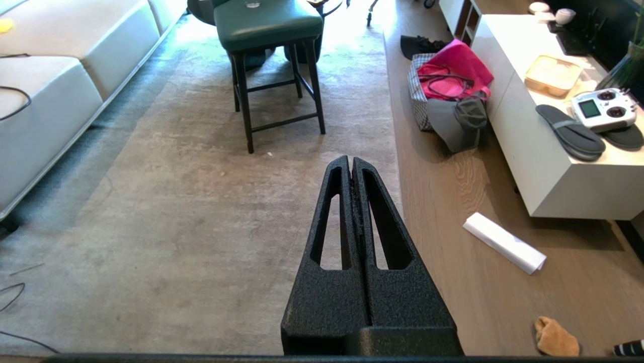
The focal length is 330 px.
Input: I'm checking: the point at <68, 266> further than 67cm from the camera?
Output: yes
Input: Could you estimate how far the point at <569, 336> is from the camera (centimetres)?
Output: 104.9cm or so.
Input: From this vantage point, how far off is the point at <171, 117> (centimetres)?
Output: About 188.3cm from the camera.
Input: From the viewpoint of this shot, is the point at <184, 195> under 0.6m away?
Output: no
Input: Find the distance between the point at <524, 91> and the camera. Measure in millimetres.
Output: Roughly 1330mm.
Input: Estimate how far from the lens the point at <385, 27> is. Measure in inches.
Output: Its depth is about 101.6in.
